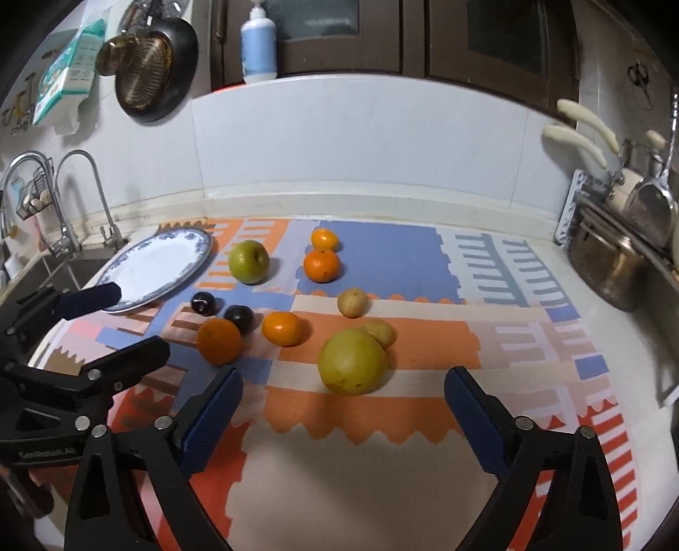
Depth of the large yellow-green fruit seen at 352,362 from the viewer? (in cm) 16.7 cm
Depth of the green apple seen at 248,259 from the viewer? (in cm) 26.9 cm
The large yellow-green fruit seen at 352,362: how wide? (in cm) 4.9 cm
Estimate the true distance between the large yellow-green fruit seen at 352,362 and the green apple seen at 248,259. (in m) 0.170 m
